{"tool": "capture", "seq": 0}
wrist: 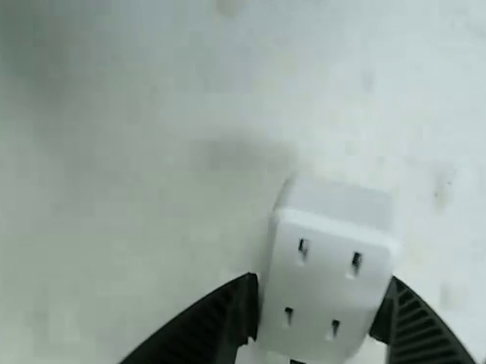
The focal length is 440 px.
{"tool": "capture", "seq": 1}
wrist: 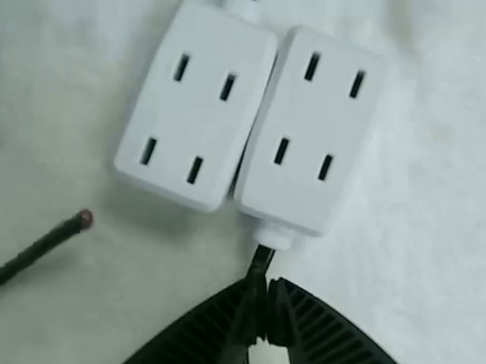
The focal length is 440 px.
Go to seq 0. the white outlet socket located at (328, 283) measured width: 3.3 centimetres
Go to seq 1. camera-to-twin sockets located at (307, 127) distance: 11.1 centimetres
